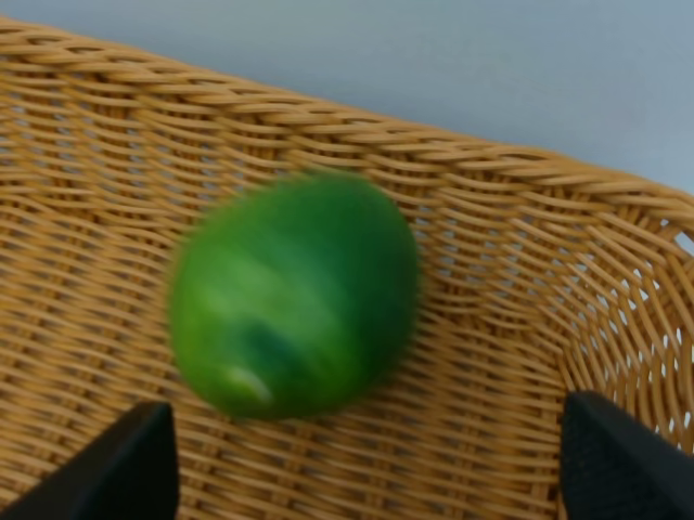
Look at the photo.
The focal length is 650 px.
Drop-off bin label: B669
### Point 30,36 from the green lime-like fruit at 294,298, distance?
That's roughly 12cm.

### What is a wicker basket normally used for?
Holding or carrying things

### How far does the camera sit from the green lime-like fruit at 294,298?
Its depth is about 16cm.

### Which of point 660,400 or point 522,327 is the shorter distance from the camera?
Point 660,400 is the nearer one.

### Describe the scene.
A shiny, rounded green object sits inside a tan woven wicker basket. The basket rests against a plain pale grey-blue background. Two dark, blurry gripper fingers show at the bottom corners.

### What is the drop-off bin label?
B669

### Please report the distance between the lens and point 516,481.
I'd estimate 20cm.

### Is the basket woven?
Yes, it is woven

